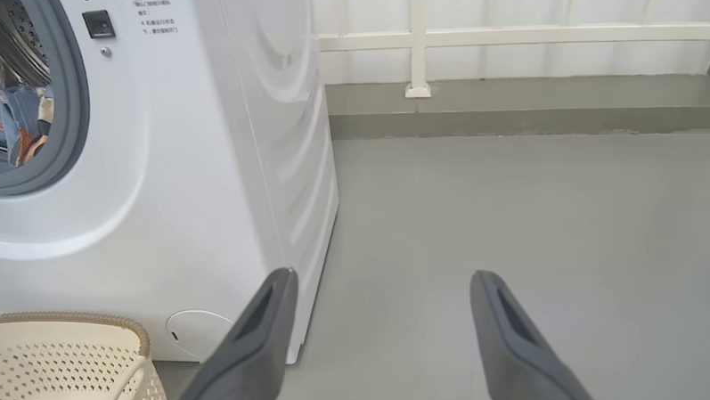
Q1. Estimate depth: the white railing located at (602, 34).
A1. 106.2 centimetres

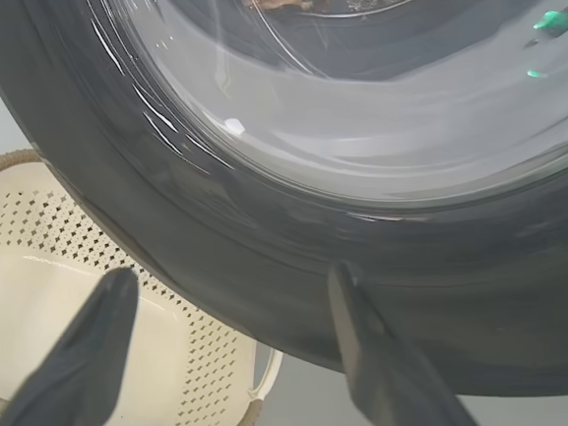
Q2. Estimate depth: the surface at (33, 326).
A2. 44.7 centimetres

